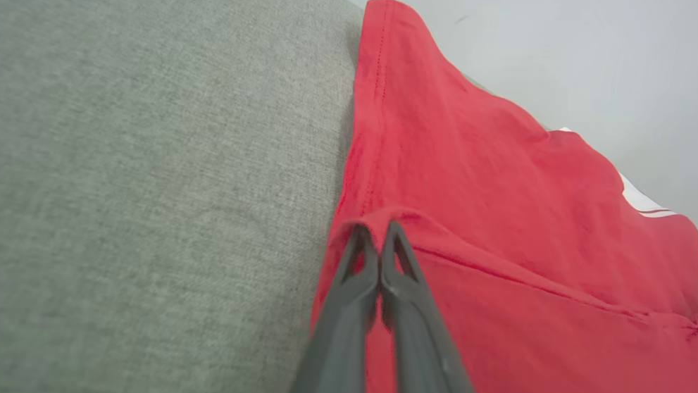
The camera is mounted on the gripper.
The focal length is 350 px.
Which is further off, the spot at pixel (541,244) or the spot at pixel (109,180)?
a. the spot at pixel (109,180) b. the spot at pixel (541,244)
b. the spot at pixel (541,244)

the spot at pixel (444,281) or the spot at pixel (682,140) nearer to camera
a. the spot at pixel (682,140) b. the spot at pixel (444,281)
b. the spot at pixel (444,281)

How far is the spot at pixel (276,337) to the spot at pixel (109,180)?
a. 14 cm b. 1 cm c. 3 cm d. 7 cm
d. 7 cm

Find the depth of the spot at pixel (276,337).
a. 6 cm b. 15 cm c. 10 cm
c. 10 cm

